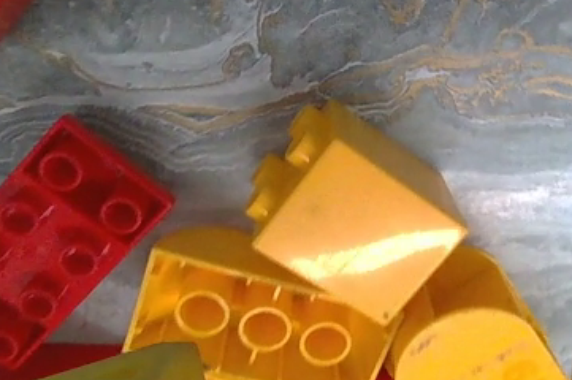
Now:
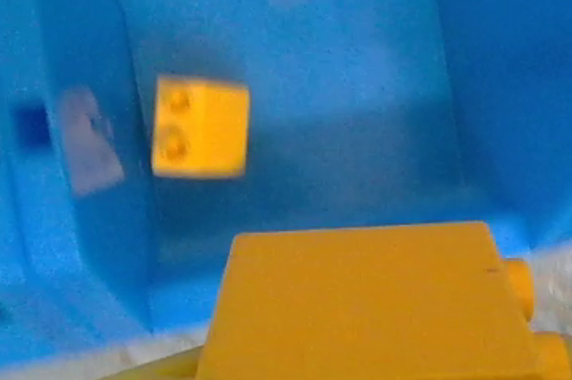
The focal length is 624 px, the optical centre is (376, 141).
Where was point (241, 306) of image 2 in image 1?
moved
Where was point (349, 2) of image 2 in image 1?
out of view
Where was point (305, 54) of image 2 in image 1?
out of view
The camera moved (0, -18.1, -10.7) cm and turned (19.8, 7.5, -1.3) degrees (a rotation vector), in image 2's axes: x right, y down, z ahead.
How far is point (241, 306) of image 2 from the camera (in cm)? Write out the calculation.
In image 1: it moved, so can't triangulate
Estimated depth ~ 7.6 cm
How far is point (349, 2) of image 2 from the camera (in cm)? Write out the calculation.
In image 1: out of view, so can't triangulate
Estimated depth ~ 25.6 cm
